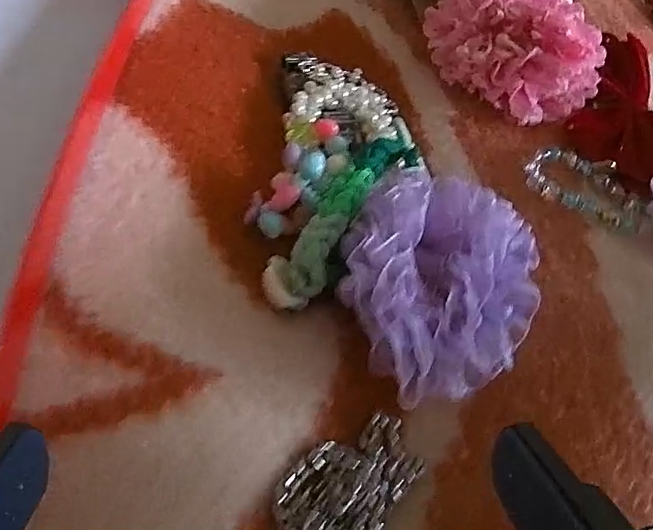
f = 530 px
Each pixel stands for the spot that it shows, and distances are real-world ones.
Query: Report the point-to-point distance between the point at (1,229) and the point at (582,37).
Result: About 10.8 inches
Query: Quick one: depth of the point at (582,37)?
Result: About 9.1 inches
Query: For this photo, is the point at (1,229) or the point at (616,293) closer to the camera?
Result: The point at (1,229)
